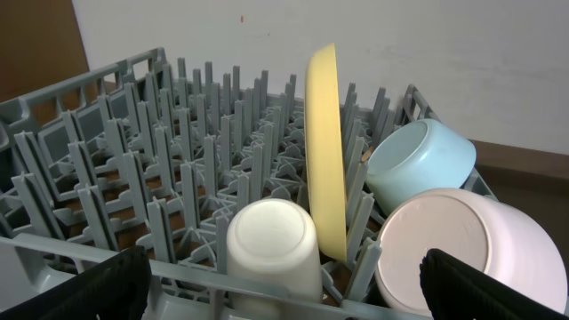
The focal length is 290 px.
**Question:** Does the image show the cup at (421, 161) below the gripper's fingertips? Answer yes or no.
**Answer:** No.

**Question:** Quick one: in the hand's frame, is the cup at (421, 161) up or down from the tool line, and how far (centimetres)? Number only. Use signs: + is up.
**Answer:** -4.8

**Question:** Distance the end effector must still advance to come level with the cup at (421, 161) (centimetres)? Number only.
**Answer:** 17.1

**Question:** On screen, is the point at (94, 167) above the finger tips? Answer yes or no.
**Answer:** Yes.

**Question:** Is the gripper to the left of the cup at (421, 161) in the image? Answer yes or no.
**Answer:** Yes.

